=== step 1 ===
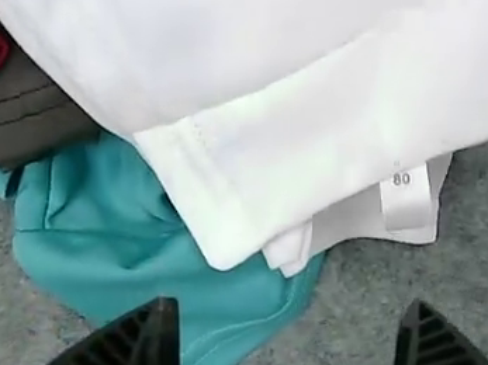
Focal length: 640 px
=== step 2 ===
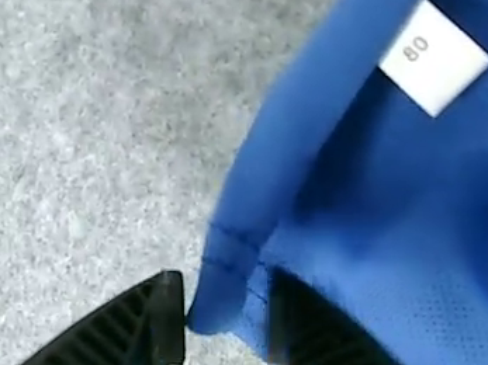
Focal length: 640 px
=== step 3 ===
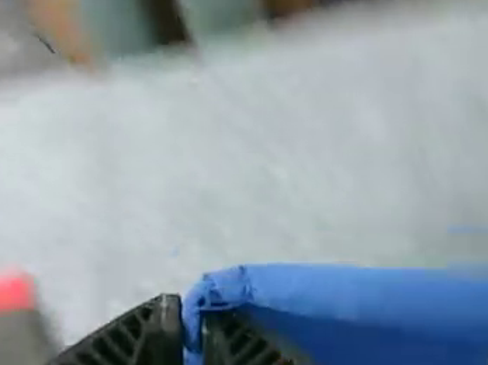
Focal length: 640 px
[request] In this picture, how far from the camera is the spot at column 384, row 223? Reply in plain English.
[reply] About 35.9 centimetres from the camera.
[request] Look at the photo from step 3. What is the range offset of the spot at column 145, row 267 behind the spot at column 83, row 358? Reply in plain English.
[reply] 26.2 centimetres farther.
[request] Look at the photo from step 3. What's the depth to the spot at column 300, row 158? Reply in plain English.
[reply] Roughly 38.3 centimetres from the viewpoint.
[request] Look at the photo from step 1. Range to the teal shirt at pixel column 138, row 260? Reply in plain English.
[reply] Roughly 22.2 centimetres from the viewpoint.
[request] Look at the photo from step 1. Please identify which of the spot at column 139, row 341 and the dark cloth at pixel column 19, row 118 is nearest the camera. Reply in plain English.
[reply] The nearer one is the spot at column 139, row 341.
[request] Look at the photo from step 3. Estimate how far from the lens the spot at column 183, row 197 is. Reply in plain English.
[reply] The spot at column 183, row 197 sits about 38.3 centimetres away.
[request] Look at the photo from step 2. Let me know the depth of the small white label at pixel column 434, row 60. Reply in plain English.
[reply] 12.3 centimetres or so.
